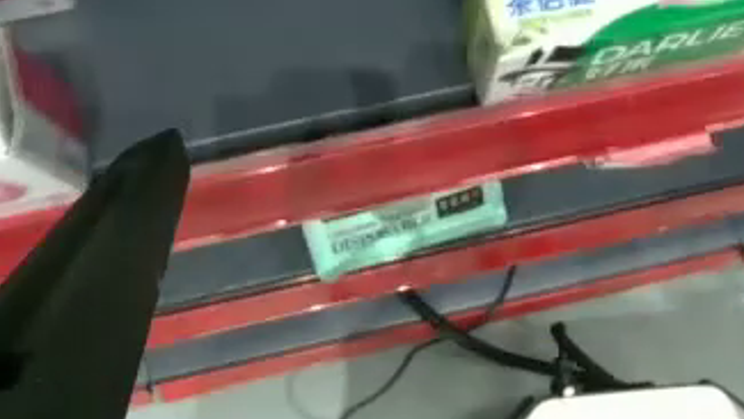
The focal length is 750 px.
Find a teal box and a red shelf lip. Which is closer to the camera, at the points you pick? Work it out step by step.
Teal box: at (367, 239), depth ≈ 64.5 cm
Red shelf lip: at (259, 193), depth ≈ 29.3 cm
Compare the depths: 29.3 < 64.5
Answer: red shelf lip
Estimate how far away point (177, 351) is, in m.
1.017
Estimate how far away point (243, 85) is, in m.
0.287
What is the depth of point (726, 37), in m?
0.276
